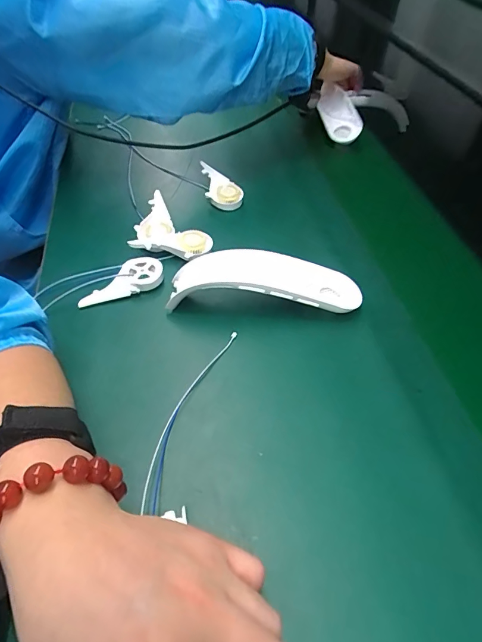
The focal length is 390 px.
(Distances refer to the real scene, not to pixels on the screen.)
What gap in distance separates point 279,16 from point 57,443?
1.833ft

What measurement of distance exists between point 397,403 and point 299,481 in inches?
4.51

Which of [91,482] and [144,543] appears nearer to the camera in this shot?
[144,543]

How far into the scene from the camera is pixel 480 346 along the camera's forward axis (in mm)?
449

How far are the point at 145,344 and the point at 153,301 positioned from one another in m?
0.052

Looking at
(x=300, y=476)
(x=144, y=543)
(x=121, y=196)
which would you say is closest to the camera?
(x=144, y=543)

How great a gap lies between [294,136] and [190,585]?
68.5 centimetres

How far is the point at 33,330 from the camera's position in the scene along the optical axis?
11.98 inches

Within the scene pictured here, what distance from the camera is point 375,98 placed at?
67.8 cm

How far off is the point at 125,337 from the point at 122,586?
26.2 centimetres

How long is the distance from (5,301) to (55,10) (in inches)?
13.21

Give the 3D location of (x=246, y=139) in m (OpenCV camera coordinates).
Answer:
(0.008, -0.302, 0.652)

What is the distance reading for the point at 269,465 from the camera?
12.42 inches

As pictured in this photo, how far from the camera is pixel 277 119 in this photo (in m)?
0.693

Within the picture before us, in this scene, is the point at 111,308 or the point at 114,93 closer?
the point at 111,308

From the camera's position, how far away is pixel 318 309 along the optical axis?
395 millimetres

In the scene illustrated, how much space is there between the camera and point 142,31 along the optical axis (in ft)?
1.408

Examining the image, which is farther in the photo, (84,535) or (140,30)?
(140,30)

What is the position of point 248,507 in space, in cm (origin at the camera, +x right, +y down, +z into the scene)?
(0.6, 14.2, 29.7)

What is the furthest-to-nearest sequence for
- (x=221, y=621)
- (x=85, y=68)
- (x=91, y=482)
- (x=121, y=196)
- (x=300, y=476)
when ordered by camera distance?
(x=121, y=196) > (x=85, y=68) > (x=300, y=476) > (x=91, y=482) > (x=221, y=621)

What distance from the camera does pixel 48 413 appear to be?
0.239 meters

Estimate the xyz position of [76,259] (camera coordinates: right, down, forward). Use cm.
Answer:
(-22.9, -8.6, 54.6)

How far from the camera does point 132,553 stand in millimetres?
182
